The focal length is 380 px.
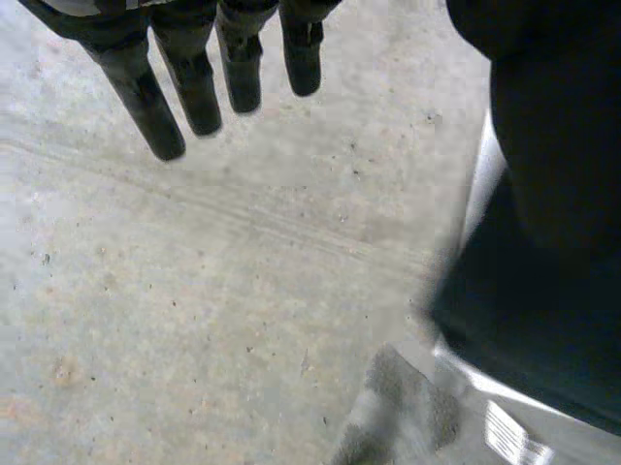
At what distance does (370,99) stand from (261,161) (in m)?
0.18

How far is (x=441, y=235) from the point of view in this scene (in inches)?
19.58

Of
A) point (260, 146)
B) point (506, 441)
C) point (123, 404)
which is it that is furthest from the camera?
point (260, 146)

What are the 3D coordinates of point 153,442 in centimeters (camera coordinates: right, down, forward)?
(-17.9, 23.5, 42.8)

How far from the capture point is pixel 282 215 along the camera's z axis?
0.50 m

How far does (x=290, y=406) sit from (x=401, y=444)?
0.15 m

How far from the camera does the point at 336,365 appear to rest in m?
0.46

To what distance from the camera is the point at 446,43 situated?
568 millimetres

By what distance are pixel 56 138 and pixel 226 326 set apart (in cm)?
34.7

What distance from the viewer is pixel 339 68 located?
551 mm

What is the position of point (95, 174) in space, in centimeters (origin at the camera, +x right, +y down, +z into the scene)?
(-28.6, -8.1, 50.1)

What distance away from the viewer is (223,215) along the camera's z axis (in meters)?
0.49

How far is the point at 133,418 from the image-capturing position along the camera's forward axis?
1.421 feet

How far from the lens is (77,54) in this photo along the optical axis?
542 mm

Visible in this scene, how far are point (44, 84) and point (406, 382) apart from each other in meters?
0.60

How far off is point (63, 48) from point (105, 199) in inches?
9.59

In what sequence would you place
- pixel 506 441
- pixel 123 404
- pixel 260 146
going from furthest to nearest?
pixel 260 146, pixel 123 404, pixel 506 441

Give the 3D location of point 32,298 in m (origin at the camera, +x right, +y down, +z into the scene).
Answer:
(-0.341, 0.077, 0.461)

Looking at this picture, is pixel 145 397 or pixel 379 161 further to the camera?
pixel 379 161

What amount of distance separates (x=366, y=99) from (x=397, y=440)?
429 mm

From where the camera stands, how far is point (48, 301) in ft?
1.51

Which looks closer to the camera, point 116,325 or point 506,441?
point 506,441
